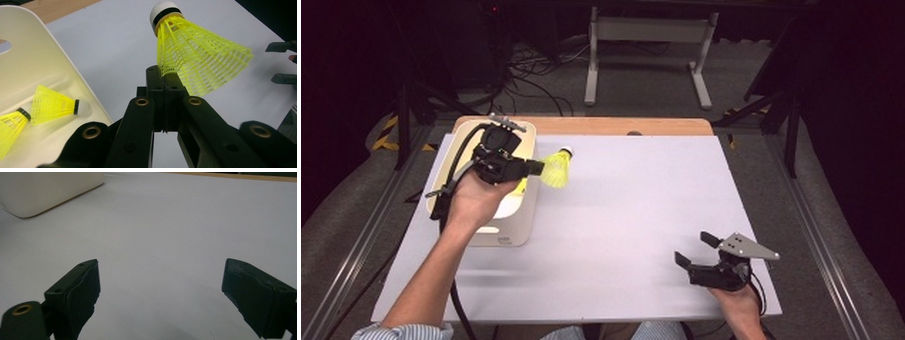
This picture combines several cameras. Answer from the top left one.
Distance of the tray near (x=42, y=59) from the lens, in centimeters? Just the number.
24.3

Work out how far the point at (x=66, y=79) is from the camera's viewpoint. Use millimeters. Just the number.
290

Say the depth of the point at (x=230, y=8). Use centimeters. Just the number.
45.5

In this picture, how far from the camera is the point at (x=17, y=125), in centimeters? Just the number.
22.7

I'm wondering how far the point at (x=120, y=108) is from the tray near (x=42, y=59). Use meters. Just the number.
0.153

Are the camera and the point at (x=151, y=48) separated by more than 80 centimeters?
No

